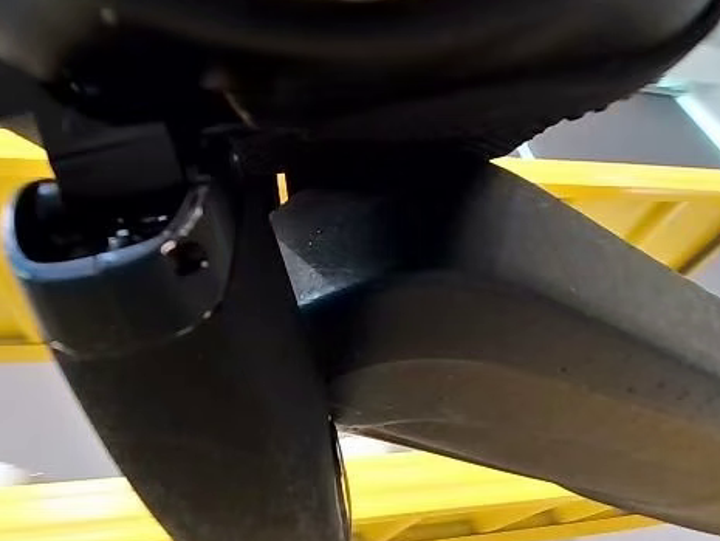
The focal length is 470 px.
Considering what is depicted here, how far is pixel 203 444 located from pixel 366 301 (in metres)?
0.036

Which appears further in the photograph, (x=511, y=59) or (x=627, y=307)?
(x=627, y=307)

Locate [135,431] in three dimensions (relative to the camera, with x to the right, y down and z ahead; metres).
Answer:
(-0.033, 0.024, 0.066)

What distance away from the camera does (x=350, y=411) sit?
0.303ft

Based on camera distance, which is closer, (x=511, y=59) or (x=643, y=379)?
(x=511, y=59)

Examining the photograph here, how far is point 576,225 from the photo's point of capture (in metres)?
0.114

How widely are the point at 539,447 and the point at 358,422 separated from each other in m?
0.045

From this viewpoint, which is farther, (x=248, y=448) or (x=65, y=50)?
(x=248, y=448)

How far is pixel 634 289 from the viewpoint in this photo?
11.4cm

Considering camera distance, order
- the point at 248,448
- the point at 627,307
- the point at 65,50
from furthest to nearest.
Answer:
the point at 627,307 > the point at 248,448 > the point at 65,50

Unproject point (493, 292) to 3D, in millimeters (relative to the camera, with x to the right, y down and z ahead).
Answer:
(24, 4, 89)

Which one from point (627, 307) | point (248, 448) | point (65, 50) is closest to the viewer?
point (65, 50)

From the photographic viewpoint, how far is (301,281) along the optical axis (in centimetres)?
8.4

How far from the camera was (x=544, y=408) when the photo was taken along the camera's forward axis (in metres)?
0.102

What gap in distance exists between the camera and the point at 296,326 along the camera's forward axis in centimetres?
7.3

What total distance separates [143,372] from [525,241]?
0.077m

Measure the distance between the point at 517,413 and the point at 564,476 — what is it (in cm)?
3.2

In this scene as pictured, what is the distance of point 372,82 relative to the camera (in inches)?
2.19

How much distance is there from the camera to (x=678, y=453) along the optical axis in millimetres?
123

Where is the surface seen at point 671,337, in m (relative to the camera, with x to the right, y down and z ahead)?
(0.070, 0.015, 0.110)

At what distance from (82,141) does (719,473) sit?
0.563 ft

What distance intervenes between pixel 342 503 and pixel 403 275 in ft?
0.171

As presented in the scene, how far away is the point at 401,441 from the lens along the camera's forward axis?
102mm
